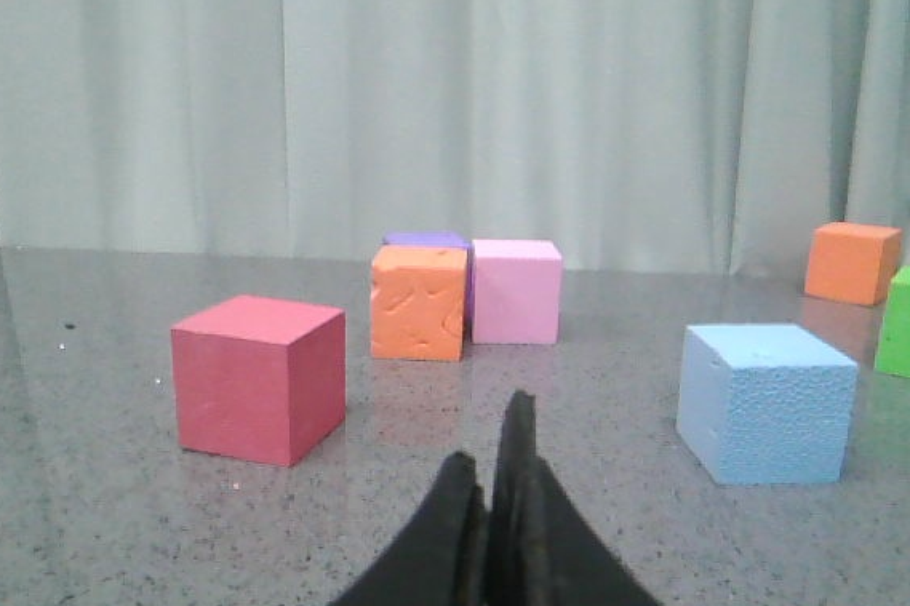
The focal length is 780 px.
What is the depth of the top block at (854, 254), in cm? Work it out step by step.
Real size ≈ 7.0 cm
Opposite edges: (847, 302), (859, 225)
Size in the image = √((859 - 847)² + (302 - 225)²) = 78 px
Depth = focal length · real size / size in the image = 780 · 7.0 / 78 = 70.0 cm
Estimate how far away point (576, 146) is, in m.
0.759
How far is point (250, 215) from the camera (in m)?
0.781
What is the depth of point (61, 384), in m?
0.454
